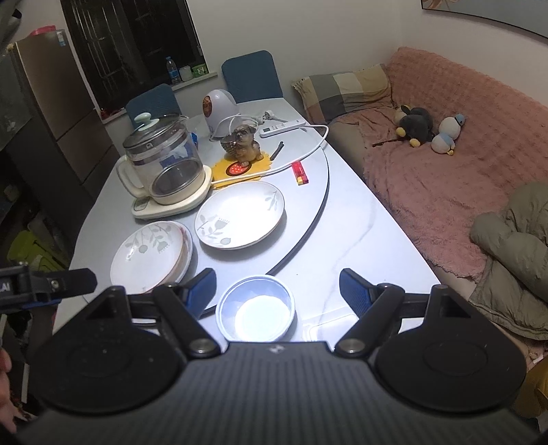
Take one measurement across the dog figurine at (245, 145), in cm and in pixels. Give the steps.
True size ≈ 5.9 cm
Edge pixels: (235, 148), (257, 142)
Size in the image = sqrt((257 - 235)^2 + (148 - 142)^2) = 23 px
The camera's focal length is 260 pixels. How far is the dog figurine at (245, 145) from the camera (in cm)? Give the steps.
Depth = focal length * true size / size in the image = 260 * 5.9 / 23 = 66.7 cm
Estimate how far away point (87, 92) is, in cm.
135.0
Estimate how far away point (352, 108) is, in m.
1.654
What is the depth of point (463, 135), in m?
1.090
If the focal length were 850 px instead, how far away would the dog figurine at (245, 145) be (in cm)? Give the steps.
Depth = focal length * true size / size in the image = 850 * 5.9 / 23 = 218.0 cm
